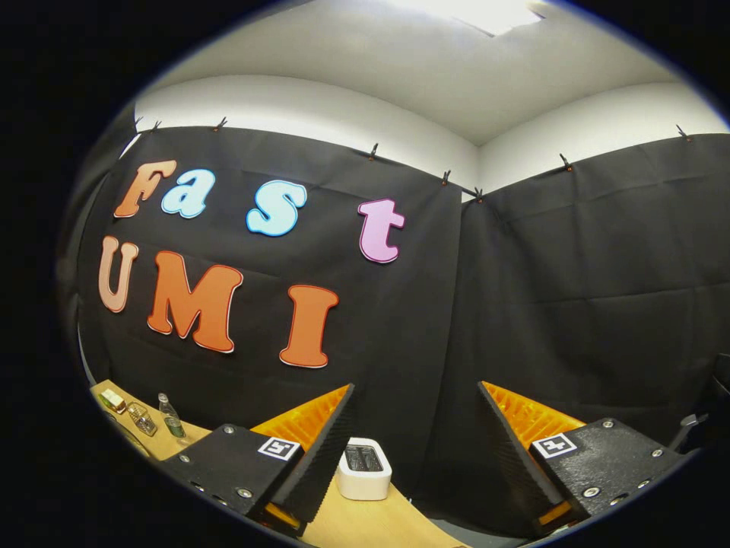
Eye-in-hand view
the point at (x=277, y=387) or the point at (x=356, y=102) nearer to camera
The point at (x=277, y=387).
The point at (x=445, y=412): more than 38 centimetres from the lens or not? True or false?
True.
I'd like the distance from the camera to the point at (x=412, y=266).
93.8 centimetres.
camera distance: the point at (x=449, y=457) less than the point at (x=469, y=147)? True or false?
True.
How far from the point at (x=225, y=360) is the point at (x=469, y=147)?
280.2 centimetres.
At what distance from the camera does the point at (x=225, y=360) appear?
67.0 centimetres.
